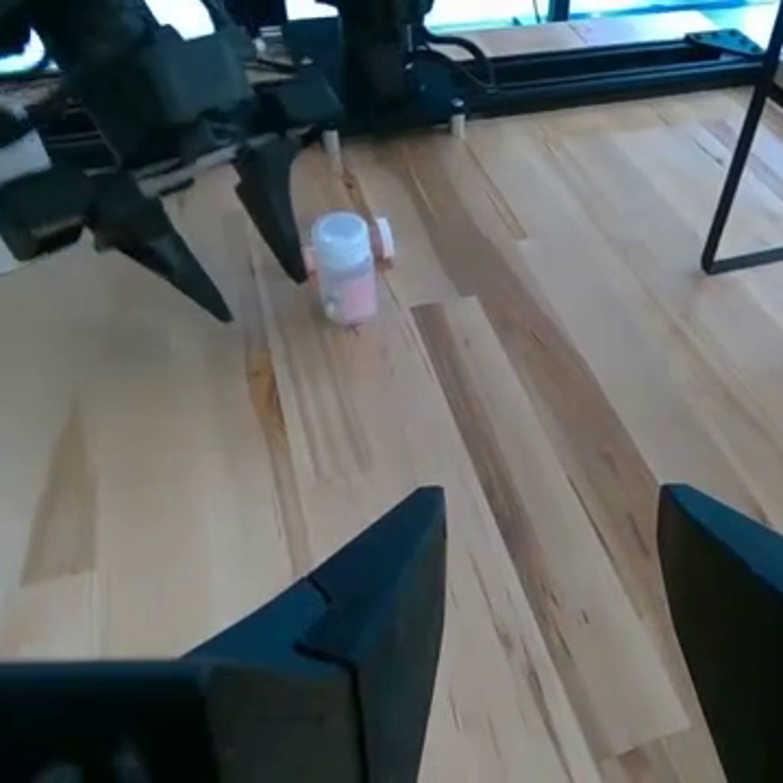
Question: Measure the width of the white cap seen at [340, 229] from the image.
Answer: 3.2 cm

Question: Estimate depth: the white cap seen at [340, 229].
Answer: 40.0 cm

